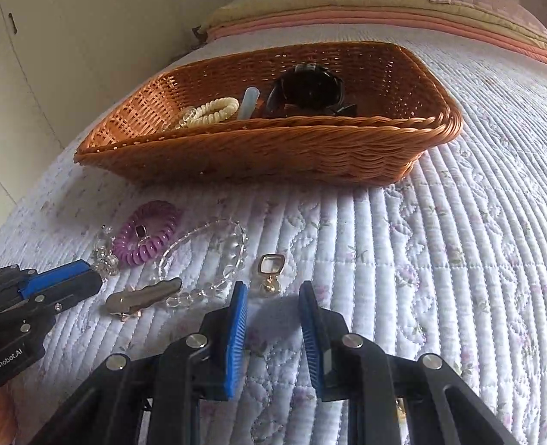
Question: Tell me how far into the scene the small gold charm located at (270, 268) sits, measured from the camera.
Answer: 14.2 cm

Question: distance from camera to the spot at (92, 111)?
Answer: 103.6 cm

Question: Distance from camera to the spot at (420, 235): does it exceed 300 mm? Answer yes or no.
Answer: No

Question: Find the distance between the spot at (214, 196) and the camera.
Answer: 19.0 cm

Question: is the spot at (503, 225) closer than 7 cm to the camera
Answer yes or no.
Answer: No

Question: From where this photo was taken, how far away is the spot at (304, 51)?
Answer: 23.3 cm

